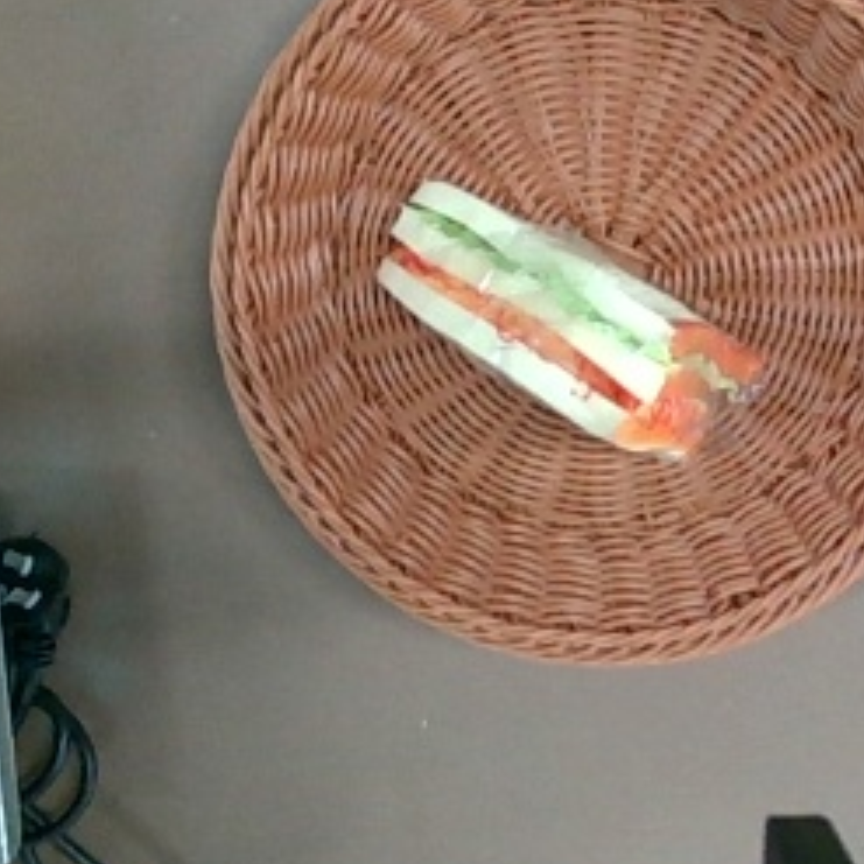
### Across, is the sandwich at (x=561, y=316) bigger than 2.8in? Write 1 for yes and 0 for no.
0

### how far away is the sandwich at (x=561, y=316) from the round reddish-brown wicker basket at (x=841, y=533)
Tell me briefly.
~6.0in

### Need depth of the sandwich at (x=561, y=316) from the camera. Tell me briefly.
It's about 18.2in away.

